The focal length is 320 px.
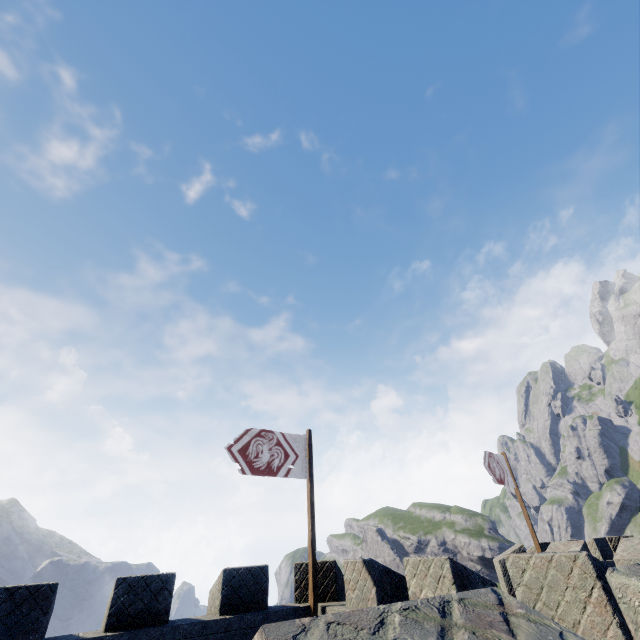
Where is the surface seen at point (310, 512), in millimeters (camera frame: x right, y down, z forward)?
(-295, 5969, 9922)

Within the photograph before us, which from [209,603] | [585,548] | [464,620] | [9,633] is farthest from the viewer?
[585,548]

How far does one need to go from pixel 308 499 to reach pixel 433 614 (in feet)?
32.6

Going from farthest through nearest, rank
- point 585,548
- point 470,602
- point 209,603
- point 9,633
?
point 585,548, point 209,603, point 9,633, point 470,602

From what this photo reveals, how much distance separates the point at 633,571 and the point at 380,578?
24.0ft

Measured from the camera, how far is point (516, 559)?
17.1ft

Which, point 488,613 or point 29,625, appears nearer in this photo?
point 488,613

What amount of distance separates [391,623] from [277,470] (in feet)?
31.9

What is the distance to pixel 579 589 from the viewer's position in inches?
176

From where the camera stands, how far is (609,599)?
4.21m

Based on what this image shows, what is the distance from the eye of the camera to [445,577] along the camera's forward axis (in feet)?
20.3

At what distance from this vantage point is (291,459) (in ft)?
34.7

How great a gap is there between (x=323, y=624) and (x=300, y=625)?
3.5 inches

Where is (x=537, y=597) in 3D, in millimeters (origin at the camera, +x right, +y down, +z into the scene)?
(3300, 4211, 4855)

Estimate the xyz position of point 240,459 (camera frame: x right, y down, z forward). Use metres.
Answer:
(-2.41, 4.23, 9.70)

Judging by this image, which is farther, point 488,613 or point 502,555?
point 502,555

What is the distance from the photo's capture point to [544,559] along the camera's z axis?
16.1 feet

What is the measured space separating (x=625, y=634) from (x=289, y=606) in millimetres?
8032

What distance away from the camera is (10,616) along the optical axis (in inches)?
262

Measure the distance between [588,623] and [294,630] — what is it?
571 cm

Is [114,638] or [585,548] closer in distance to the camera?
[114,638]

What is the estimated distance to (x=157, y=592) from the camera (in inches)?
311

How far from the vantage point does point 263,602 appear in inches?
347
